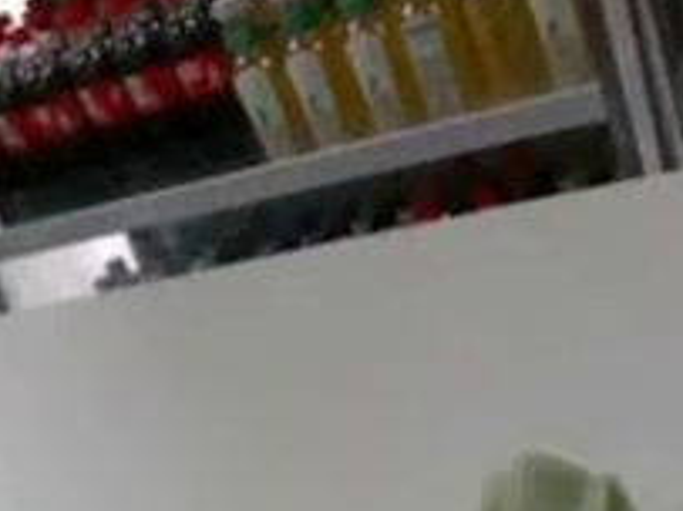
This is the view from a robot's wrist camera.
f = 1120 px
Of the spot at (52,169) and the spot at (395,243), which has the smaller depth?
spot at (395,243)
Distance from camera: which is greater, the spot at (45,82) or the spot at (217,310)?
spot at (45,82)
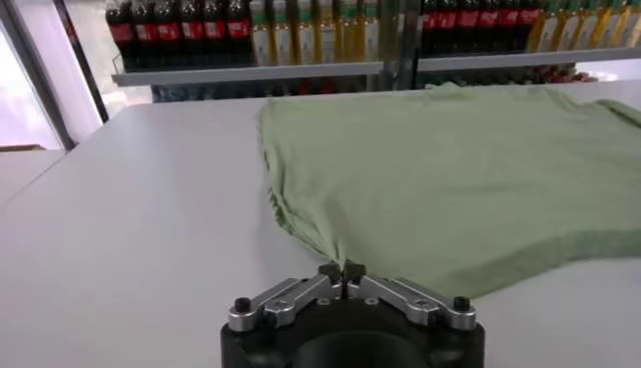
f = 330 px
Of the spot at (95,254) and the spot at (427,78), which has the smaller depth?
spot at (95,254)
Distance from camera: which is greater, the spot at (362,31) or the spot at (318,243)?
spot at (362,31)
